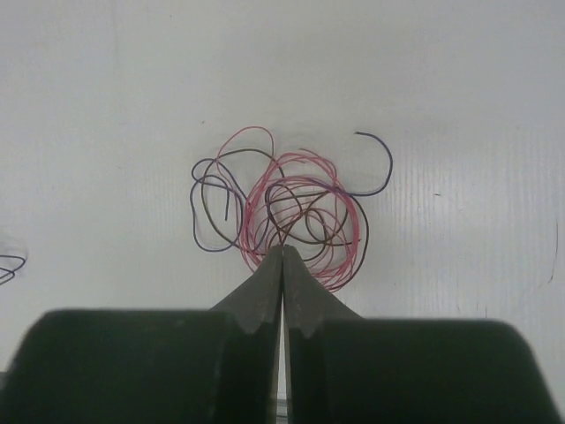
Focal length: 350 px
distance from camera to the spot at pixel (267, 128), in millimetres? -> 319 millimetres.
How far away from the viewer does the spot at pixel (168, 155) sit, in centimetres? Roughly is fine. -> 34 centimetres.
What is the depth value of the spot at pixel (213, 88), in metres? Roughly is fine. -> 0.33 metres.
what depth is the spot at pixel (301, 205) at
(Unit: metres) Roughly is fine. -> 0.31 metres.
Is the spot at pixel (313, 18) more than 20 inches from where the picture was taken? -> No.
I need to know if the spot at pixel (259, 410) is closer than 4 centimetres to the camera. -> No.
